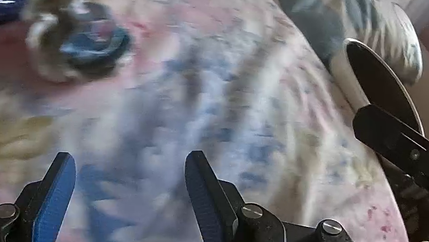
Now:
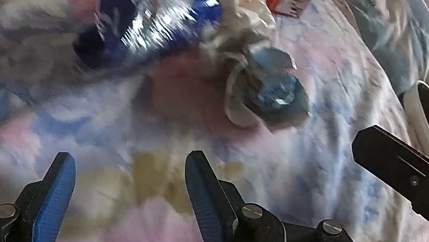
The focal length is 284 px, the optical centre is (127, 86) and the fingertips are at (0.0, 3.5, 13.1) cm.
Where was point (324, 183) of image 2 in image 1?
[166, 142]
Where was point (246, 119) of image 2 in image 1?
[59, 74]
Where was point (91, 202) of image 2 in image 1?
out of view
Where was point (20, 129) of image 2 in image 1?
out of view
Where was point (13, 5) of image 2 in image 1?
out of view
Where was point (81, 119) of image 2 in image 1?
out of view
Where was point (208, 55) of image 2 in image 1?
[26, 19]
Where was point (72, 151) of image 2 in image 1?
out of view
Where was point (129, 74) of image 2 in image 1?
out of view
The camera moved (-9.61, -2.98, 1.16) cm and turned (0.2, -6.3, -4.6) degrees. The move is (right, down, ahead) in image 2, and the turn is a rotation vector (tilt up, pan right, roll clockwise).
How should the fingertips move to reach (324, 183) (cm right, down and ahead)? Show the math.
In image 1: (166, 142)
Lens distortion: too large to triangulate
Depth ≈ 15.2 cm
Right of the camera ≈ 13.6 cm
Down from the camera ≈ 6.7 cm
Offset = (right, down, depth) − fingertips = (13.6, 6.7, 15.2) − (0.0, 3.5, 13.1) = (13.6, 3.2, 2.1) cm
Would the fingertips close on that exact spot? no
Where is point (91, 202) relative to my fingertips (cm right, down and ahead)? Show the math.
In image 1: out of view, so can't triangulate
Depth ≈ 12.9 cm
Right of the camera ≈ -1.8 cm
Down from the camera ≈ 5.7 cm
Offset = (right, down, depth) − fingertips = (-1.8, 5.7, 12.9) − (0.0, 3.5, 13.1) = (-1.8, 2.2, -0.2) cm
Would the fingertips close on that exact spot? no
